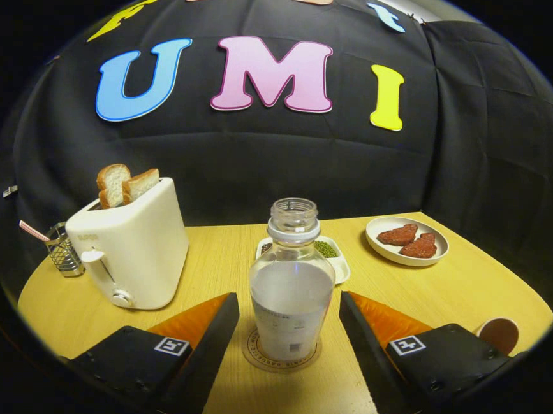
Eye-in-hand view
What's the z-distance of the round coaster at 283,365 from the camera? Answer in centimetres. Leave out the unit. 14.6
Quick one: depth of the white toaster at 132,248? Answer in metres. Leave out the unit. 0.184
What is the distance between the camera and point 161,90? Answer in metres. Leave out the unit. 0.401
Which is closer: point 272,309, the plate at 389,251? point 272,309
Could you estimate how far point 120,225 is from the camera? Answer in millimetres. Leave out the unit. 168
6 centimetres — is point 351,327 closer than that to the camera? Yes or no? No
